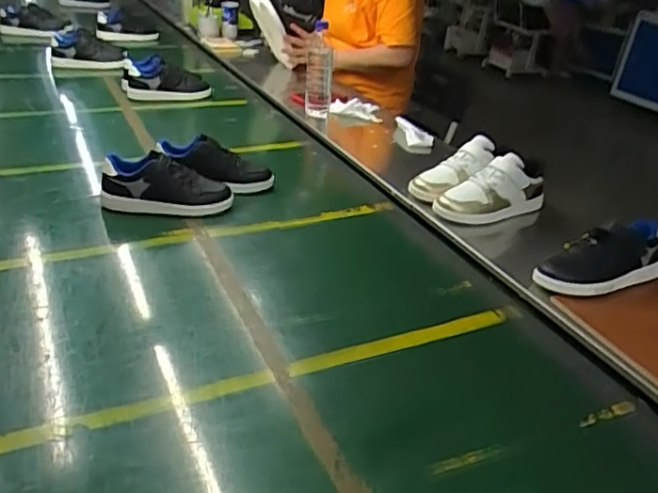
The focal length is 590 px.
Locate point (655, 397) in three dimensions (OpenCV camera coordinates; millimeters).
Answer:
(388, 180, 730)

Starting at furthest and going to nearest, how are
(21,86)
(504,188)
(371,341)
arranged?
(21,86) > (504,188) > (371,341)

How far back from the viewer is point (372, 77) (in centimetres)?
192.1

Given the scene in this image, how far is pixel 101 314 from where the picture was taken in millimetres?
791

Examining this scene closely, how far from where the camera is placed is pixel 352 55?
6.191 ft

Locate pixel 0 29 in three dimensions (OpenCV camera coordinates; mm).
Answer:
(-1333, -881, 2323)

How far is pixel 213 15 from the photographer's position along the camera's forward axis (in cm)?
228.9

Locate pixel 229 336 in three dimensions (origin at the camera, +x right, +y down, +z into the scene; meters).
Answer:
(-0.132, 0.118, 0.772)

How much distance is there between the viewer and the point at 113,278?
0.866 meters

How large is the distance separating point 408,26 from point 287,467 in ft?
5.263

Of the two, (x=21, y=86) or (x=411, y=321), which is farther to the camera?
(x=21, y=86)

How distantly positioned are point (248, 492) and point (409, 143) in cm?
99.6

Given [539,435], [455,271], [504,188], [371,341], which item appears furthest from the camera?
[504,188]

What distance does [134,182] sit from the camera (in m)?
1.021

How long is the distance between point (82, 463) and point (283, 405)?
0.219m

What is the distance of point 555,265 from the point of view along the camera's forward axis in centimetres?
88.8

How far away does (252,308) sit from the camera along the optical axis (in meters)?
0.813

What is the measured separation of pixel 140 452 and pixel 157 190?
555 mm

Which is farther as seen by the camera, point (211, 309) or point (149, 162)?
point (149, 162)

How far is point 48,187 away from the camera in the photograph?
112.1 cm

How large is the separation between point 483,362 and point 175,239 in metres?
0.538

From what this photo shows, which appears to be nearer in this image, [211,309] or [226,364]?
[226,364]

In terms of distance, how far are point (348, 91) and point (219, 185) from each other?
1.014 meters
